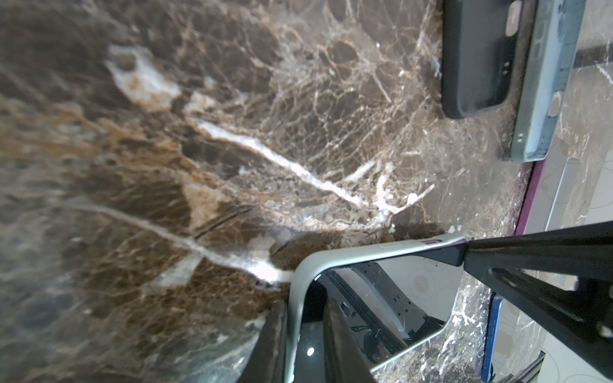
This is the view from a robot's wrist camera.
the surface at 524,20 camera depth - 0.170 meters.
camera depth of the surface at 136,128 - 0.061 meters.
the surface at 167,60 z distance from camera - 0.062 meters.
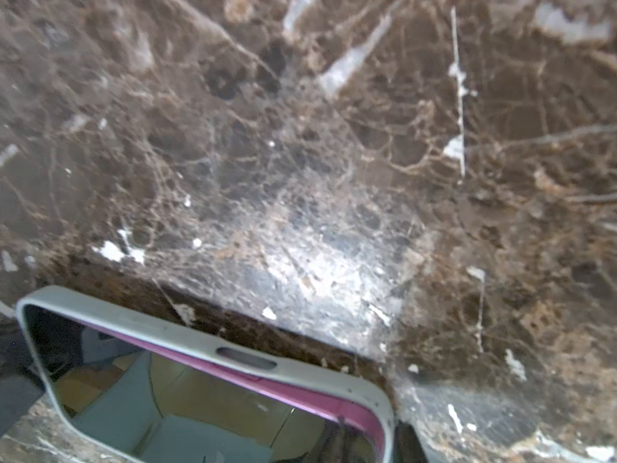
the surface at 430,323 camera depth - 0.095 meters.
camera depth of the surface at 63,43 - 0.126 meters.
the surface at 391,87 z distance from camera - 0.084 meters.
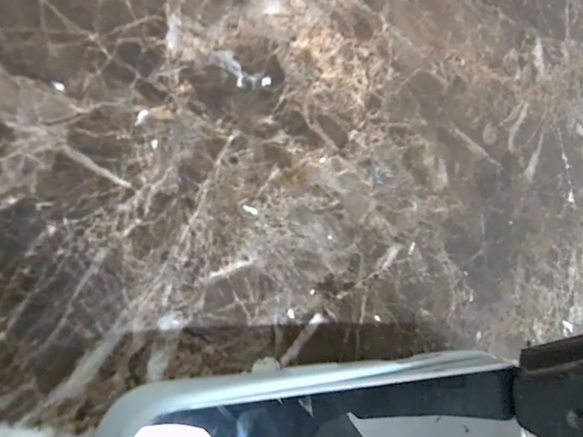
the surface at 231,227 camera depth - 0.146 meters.
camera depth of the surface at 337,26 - 0.175 meters.
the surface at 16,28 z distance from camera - 0.107 meters.
